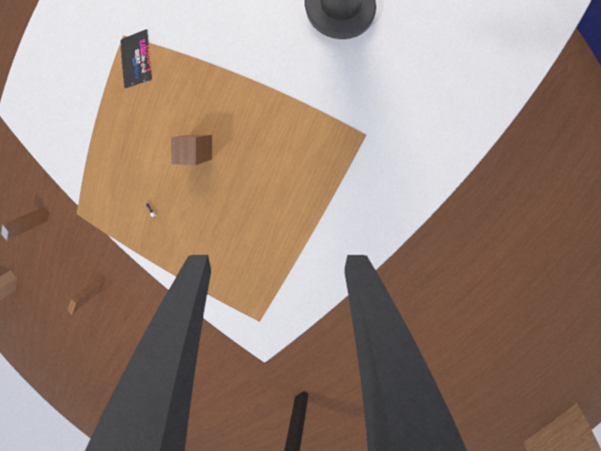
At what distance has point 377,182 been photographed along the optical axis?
391mm

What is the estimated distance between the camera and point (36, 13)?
1.069 feet

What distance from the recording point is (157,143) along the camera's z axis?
400 millimetres

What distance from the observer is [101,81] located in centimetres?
37.4

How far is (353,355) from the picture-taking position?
1521 millimetres

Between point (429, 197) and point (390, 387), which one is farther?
point (429, 197)

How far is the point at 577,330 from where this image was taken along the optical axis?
1342 millimetres

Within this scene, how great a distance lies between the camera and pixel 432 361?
149.1 centimetres

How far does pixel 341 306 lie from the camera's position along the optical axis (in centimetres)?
142.3

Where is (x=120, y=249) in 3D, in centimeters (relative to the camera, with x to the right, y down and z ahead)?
(-99.4, 13.5, 146.3)

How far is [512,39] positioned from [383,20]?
0.196 meters

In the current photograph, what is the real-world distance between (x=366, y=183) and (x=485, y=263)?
1.219 meters

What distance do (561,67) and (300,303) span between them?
5.203 feet

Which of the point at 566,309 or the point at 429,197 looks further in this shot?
the point at 566,309

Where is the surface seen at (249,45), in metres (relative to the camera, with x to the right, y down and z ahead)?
(-0.062, -0.238, 0.346)

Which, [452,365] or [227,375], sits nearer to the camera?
[452,365]

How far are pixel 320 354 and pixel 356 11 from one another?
1.571m

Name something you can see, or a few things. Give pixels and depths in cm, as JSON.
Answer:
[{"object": "card", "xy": [135, 58], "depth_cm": 35.7}, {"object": "bolt", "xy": [149, 209], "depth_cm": 43.0}, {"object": "block", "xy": [191, 149], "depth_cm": 34.4}]
